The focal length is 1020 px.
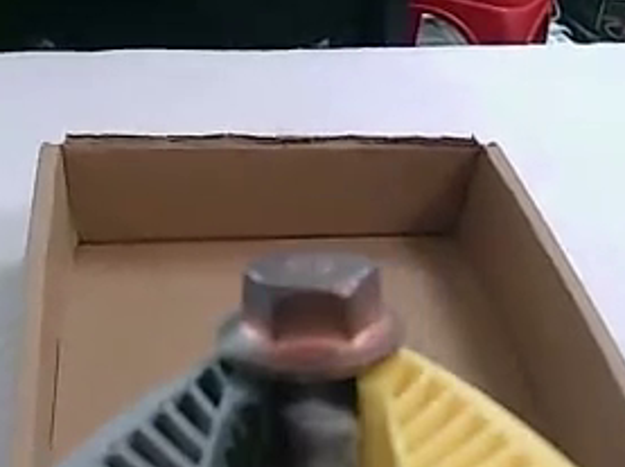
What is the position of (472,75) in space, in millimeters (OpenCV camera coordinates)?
(79, -77, 493)

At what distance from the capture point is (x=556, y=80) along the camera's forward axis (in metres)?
0.50

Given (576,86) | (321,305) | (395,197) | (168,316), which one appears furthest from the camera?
(576,86)

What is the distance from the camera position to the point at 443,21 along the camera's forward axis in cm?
143.7

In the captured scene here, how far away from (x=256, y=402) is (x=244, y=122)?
0.32m

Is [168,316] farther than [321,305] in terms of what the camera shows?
Yes

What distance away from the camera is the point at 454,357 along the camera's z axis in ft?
1.04

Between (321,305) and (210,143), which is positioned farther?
(210,143)

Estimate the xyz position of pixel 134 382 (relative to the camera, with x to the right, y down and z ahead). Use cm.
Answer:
(-4.9, 4.1, 28.7)

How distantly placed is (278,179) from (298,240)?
26 millimetres

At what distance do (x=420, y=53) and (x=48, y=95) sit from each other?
7.35 inches

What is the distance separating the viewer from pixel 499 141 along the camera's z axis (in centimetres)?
44.2

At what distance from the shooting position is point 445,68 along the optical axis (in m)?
0.50

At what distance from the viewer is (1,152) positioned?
15.26 inches

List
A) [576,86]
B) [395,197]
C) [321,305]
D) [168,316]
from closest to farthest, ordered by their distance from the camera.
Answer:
[321,305]
[168,316]
[395,197]
[576,86]

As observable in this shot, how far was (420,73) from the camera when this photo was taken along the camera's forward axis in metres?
0.49

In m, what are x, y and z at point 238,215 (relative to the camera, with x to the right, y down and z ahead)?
(-0.025, -0.006, 0.346)

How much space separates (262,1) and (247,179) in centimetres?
47.6

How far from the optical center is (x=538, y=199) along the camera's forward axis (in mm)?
406

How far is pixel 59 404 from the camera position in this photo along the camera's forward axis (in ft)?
0.90

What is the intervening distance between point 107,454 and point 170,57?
1.251 feet

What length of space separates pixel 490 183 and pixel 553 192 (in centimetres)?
7.5

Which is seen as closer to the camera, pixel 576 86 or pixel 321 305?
pixel 321 305
